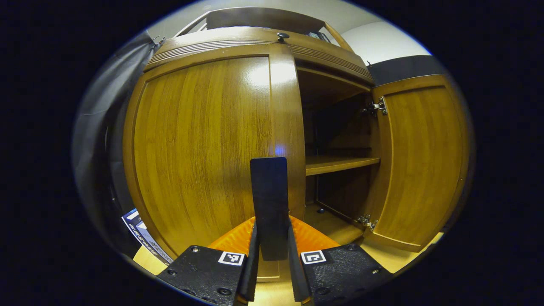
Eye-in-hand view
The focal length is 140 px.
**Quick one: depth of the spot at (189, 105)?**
About 145 mm from the camera.

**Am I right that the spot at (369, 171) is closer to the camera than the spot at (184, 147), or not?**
No.

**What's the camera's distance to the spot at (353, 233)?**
It's about 304 mm away.

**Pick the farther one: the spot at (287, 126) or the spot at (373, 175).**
That's the spot at (373, 175).

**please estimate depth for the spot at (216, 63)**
About 146 mm.

